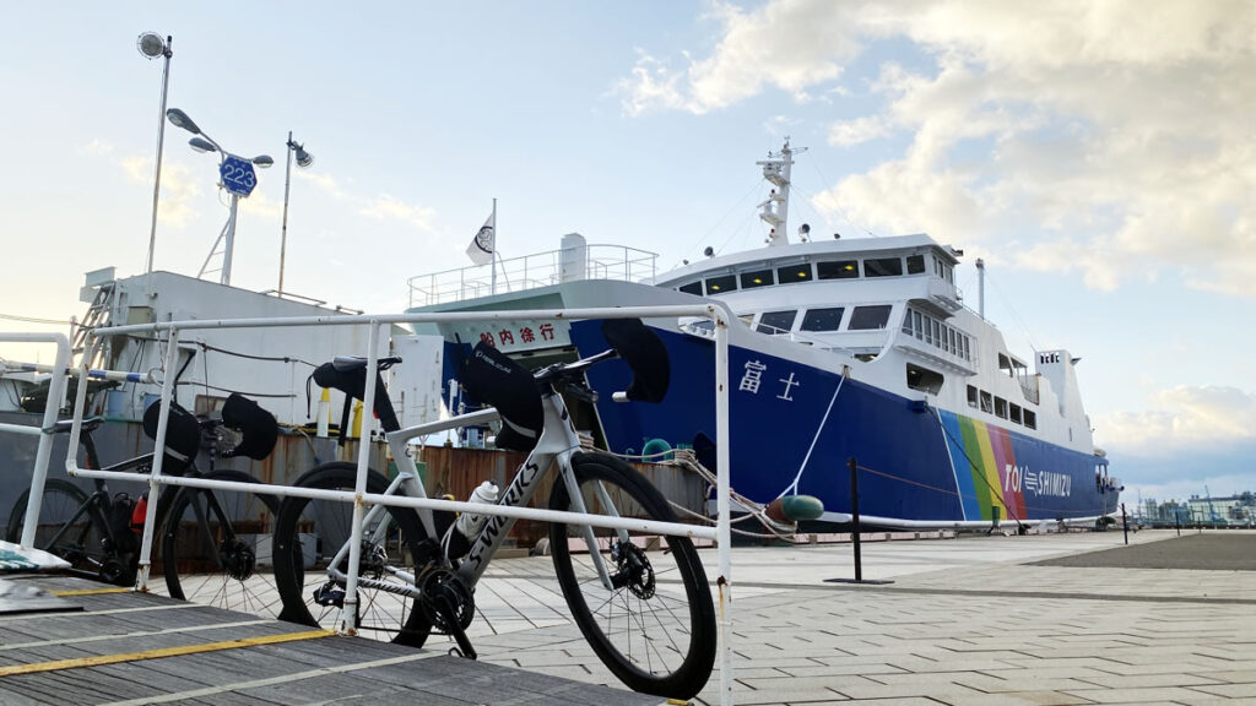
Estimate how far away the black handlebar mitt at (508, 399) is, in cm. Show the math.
Edges: (476, 343), (534, 447)
Actual size ≈ 39.3 cm
Size in the image = √((534 - 476)² + (447 - 343)²) = 119 px
Focal length ≈ 820 px
Depth = focal length · actual size / size in the image = 820 · 39.3 / 119 = 270.8 cm
